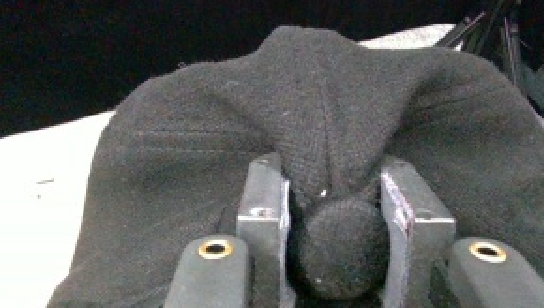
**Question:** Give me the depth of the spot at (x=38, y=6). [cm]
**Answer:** 90.4 centimetres.

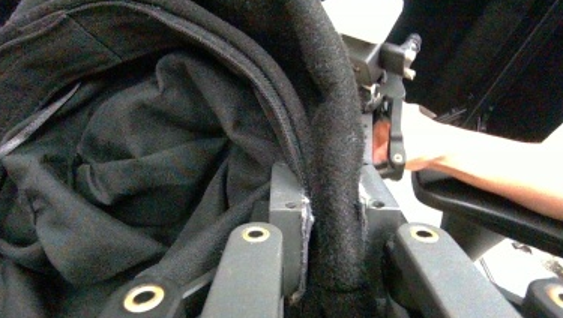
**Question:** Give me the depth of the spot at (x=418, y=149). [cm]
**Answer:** 29.3 centimetres.

